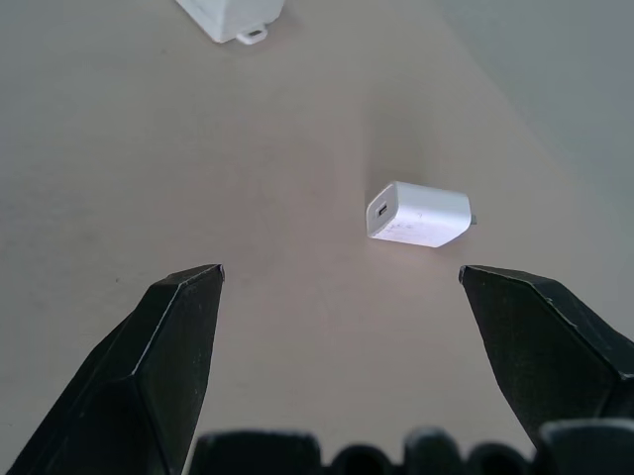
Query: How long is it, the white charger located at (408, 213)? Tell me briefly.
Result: 60 millimeters or so.
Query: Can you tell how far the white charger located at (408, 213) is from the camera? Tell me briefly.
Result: Its depth is about 213 millimeters.
